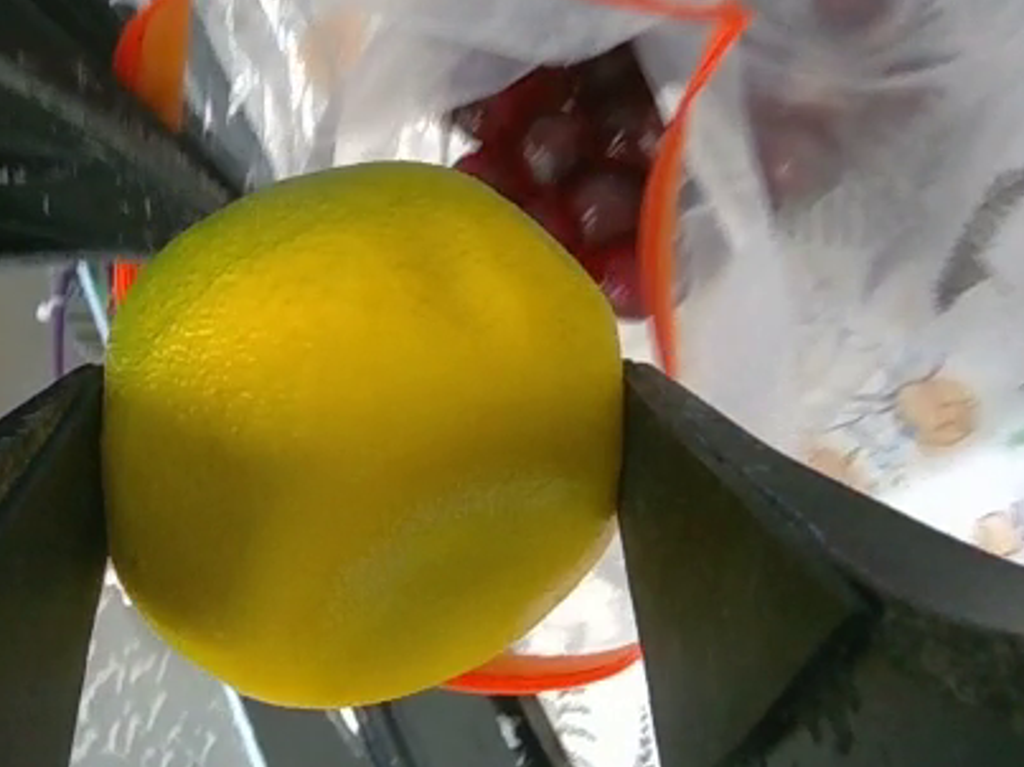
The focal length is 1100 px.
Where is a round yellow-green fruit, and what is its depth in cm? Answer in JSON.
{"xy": [364, 425], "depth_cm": 11.9}
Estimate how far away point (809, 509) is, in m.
0.090
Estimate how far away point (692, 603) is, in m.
0.106
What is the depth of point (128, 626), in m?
0.513
